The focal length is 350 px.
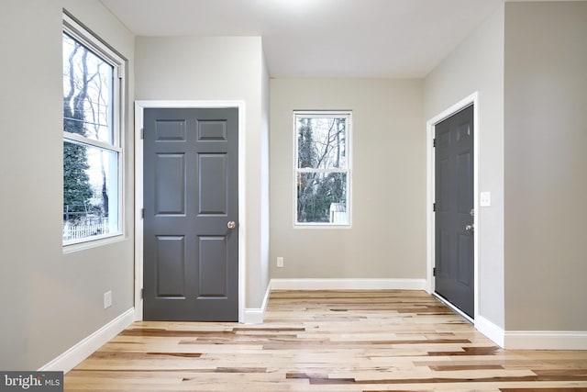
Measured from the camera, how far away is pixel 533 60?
2676 mm

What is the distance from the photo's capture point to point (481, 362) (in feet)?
8.16

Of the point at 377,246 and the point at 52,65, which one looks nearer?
the point at 52,65

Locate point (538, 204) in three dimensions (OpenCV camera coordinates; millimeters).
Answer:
(1878, 63, 2660)

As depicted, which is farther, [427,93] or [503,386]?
[427,93]

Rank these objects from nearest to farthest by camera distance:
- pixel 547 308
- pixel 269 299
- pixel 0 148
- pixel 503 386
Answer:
pixel 0 148 < pixel 503 386 < pixel 547 308 < pixel 269 299

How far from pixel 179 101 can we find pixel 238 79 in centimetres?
59

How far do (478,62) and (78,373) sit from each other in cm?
394

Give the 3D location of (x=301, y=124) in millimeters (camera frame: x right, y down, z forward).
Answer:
(101, -930, 4516)

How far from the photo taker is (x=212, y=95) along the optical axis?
10.7 feet

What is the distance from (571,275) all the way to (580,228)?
1.20 feet

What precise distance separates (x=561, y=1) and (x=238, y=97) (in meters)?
2.69

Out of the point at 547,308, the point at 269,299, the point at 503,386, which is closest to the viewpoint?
the point at 503,386

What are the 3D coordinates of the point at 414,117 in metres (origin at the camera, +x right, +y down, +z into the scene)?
(1.55, -1.00, 4.45)

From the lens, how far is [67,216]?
243 cm

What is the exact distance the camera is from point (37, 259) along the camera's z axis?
204cm

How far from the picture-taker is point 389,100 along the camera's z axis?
445cm

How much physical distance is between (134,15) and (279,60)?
4.93ft

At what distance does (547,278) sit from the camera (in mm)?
2654

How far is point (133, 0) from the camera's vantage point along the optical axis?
105 inches

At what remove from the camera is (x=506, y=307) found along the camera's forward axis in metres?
2.68

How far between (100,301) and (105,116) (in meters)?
1.51

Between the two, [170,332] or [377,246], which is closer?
[170,332]
